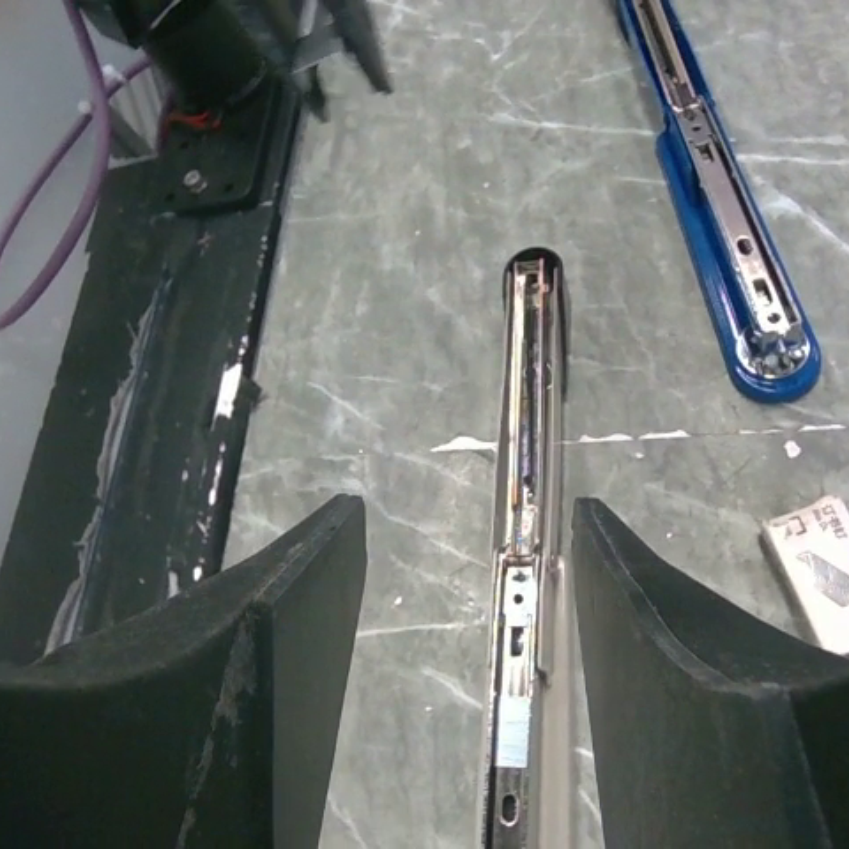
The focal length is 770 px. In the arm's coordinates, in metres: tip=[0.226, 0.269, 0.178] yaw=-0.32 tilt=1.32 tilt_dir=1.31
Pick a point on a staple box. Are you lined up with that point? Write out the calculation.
Staple box: at (809, 538)
Where the gripper would land if it went straight down: (588, 649)
Error right in the image: about 0.085 m
Error up in the image: about 0.032 m
Image right, in the arm's axes = (cos(yaw), sin(yaw)) = (cos(-0.32), sin(-0.32)) = (0.949, -0.315)
Image up, in the arm's axes = (-sin(yaw), cos(yaw)) = (0.315, 0.949)
Move = error right * image right + error up * image up = 0.085 * (0.949, -0.315) + 0.032 * (0.315, 0.949) = (0.091, 0.004) m
Goal = tip + move = (0.226, 0.269) + (0.091, 0.004) = (0.317, 0.273) m
Length of the move = sqrt(0.091^2 + 0.004^2) = 0.091 m
Lined up (within 0.02 m)? 0.091 >= 0.02, so no
